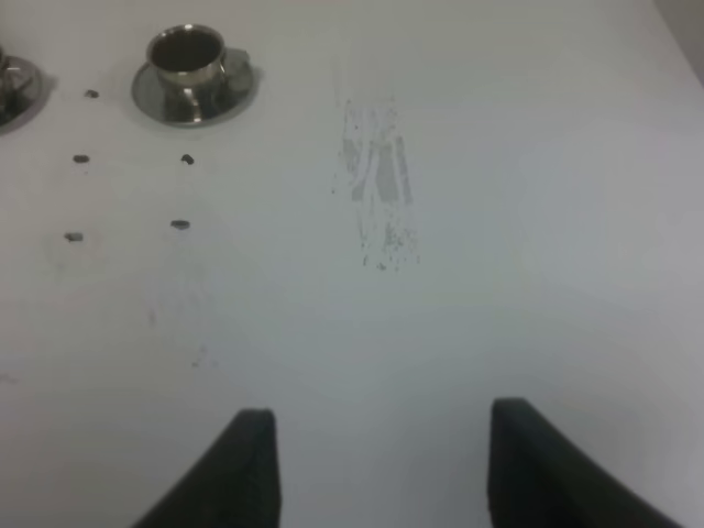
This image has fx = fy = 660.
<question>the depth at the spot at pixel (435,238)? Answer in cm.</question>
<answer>43.9 cm.</answer>
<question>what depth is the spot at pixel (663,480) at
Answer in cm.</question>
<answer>10.4 cm.</answer>
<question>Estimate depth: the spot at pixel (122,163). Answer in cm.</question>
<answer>48.8 cm.</answer>
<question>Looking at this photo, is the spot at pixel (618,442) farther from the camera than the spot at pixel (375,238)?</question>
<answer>Nope.</answer>
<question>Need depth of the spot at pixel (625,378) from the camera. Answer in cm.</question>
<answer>37.6 cm.</answer>
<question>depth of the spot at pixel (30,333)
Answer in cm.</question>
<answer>40.7 cm.</answer>
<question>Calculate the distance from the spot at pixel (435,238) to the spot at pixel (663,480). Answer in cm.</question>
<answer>33.9 cm.</answer>
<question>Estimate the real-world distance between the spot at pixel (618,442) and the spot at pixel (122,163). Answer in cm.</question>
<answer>37.7 cm.</answer>
